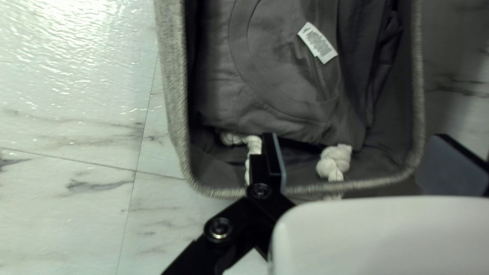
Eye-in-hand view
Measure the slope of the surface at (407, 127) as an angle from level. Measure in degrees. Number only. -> 78
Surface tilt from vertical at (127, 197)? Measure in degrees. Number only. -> 90
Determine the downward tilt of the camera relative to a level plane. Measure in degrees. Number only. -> 78
